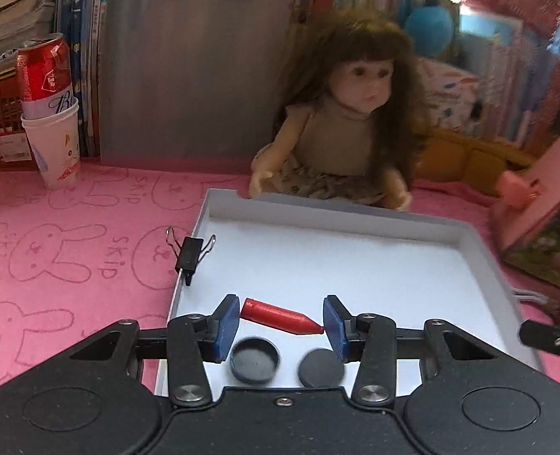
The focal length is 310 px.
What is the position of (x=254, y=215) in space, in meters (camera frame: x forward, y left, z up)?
(0.312, 0.025, 0.012)

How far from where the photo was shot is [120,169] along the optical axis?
35.9 cm

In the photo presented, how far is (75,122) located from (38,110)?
0.181ft

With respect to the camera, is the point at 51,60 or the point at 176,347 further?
the point at 51,60

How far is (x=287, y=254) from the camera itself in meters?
0.291

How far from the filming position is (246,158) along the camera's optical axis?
1.314 ft

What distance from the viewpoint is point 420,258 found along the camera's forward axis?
31.3 centimetres

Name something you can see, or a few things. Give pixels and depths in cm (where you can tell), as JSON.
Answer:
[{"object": "round black lid", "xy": [254, 360], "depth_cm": 19.6}, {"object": "red bullet-shaped plastic cap", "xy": [281, 316]}, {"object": "black binder clip", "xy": [192, 256], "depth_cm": 22.5}, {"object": "flat black disc", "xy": [321, 368], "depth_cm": 19.8}]

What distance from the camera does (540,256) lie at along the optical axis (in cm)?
30.6

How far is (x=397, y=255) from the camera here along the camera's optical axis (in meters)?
0.313

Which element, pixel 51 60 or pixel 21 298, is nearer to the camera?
pixel 21 298

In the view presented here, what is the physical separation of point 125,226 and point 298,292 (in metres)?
0.181

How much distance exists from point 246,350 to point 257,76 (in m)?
0.310

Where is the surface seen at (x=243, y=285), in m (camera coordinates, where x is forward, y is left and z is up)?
(0.254, 0.030, -0.048)

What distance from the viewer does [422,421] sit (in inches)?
1.88

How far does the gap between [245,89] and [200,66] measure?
2.57 inches

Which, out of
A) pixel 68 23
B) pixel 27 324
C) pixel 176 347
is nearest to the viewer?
pixel 176 347

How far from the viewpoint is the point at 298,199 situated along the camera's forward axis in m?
0.307
